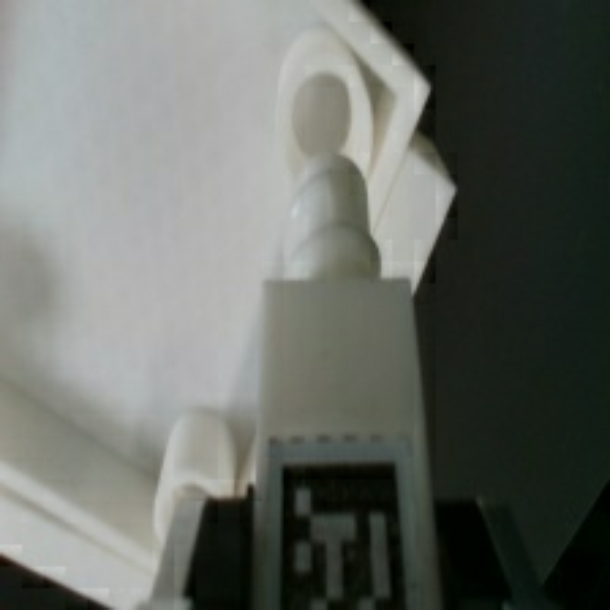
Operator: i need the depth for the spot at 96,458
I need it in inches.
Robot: Roughly 7.9in.
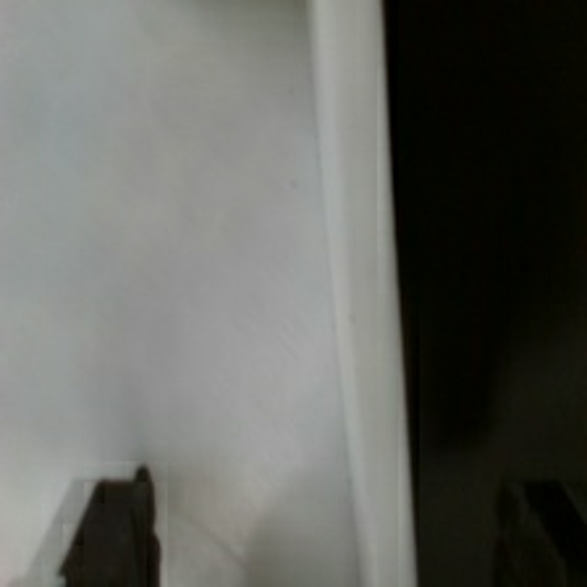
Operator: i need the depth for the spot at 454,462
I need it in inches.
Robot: Roughly 4.1in.
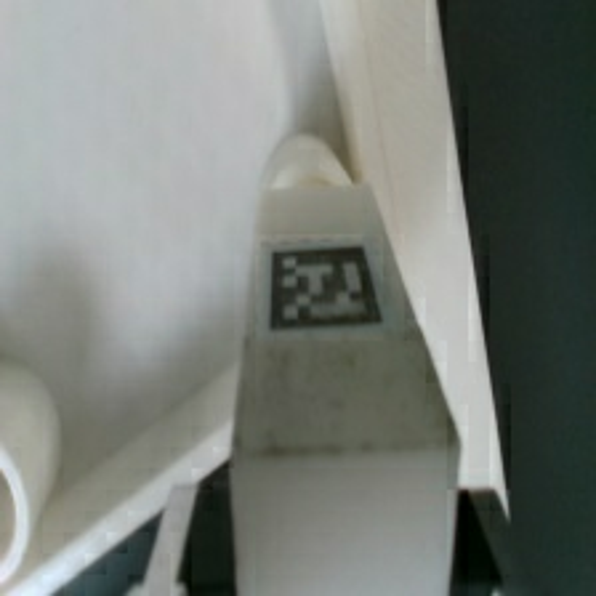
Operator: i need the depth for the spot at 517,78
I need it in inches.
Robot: Roughly 6.0in.
